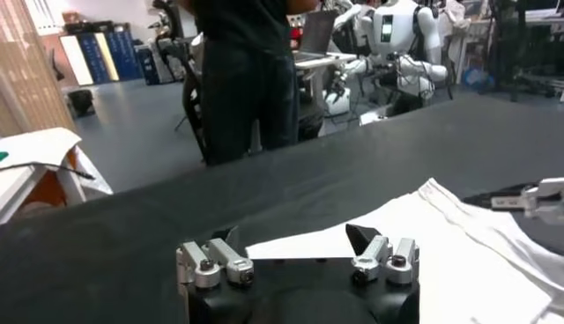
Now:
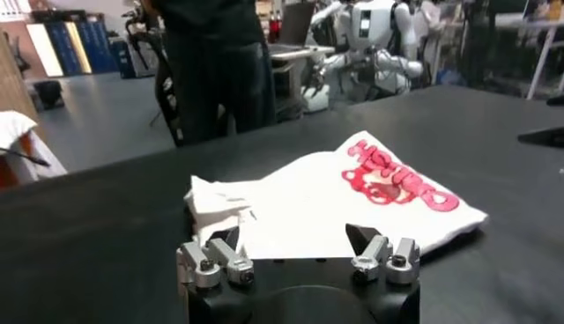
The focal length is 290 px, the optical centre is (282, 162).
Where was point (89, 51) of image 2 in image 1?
[116, 59]
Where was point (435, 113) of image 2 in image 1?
[461, 128]
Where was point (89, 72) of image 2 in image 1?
[116, 80]
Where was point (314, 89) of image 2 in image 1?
[335, 94]
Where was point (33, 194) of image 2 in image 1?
[90, 212]
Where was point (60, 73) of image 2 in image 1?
[90, 81]
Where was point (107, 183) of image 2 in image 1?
[153, 202]
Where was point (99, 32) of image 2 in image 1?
[125, 41]
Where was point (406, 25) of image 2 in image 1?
[430, 30]
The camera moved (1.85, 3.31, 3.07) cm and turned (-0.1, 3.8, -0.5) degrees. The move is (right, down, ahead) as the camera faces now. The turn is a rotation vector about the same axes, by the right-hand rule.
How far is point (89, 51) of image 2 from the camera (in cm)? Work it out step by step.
Match in image 1: (116, 59)
Lens distortion: small
With the camera's turn undone = (116, 59) rotated by (0.1, -3.8, 0.5) degrees = (90, 53)
Disparity in y = 53 - 51 = 2 px, too small to triangulate
Depth ~ 575.1 cm
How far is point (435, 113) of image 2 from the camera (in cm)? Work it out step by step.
Match in image 1: (461, 128)
Lens distortion: small
With the camera's turn undone = (461, 128) rotated by (0.1, -3.8, 0.5) degrees = (436, 130)
Disparity in y = 130 - 113 = 17 px
Pixels from centre = 130 - 162 = -32 px
Depth = (focal length * move down - pixels from centre * move ahead) / disparity = (290 * 3.31 - (-32) * 3.07) / 17 = (959.9 - (-98.24)) / 17 = 1058.14 / 17 = 62.2 cm
